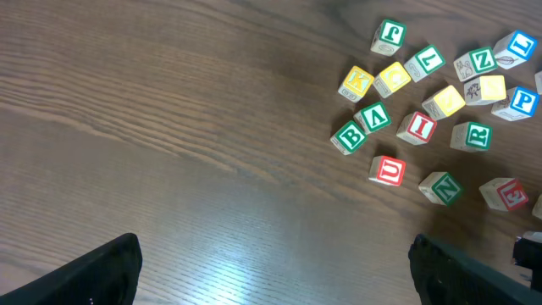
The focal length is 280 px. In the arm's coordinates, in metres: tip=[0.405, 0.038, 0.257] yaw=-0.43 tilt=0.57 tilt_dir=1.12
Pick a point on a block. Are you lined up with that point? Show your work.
Block: at (514, 108)
Where the gripper would land: (269, 201)
Offset right in the image ≈ 0.300 m
Offset up in the image ≈ 0.116 m
Image right, in the arm's axes = (cos(yaw), sin(yaw)) = (cos(-0.43), sin(-0.43)) = (0.909, -0.417)
Image up, in the arm's axes = (-sin(yaw), cos(yaw)) = (0.417, 0.909)
Move = offset right × image right + offset up × image up = 0.300 × (0.909, -0.417) + 0.116 × (0.417, 0.909) = (0.321, -0.020) m
Target = tip + move = (0.405, 0.038) + (0.321, -0.020) = (0.726, 0.018) m
Distance to move = √(0.321² + (-0.020)²) = 0.322 m
Lined up (within 0.02 m)? 0.322 ≥ 0.02, so no
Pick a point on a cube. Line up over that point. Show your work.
Cube: at (514, 47)
Where the gripper would land: (269, 201)
Offset right in the image ≈ 0.305 m
Offset up in the image ≈ 0.193 m
Image right, in the arm's axes = (cos(yaw), sin(yaw)) = (cos(-0.43), sin(-0.43)) = (0.909, -0.417)
Image up, in the arm's axes = (-sin(yaw), cos(yaw)) = (0.417, 0.909)
Move = offset right × image right + offset up × image up = 0.305 × (0.909, -0.417) + 0.193 × (0.417, 0.909) = (0.358, 0.048) m
Target = tip + move = (0.405, 0.038) + (0.358, 0.048) = (0.763, 0.086) m
Distance to move = √(0.358² + 0.048²) = 0.361 m
Lined up before the move (within 0.02 m)? 0.361 ≥ 0.02, so no
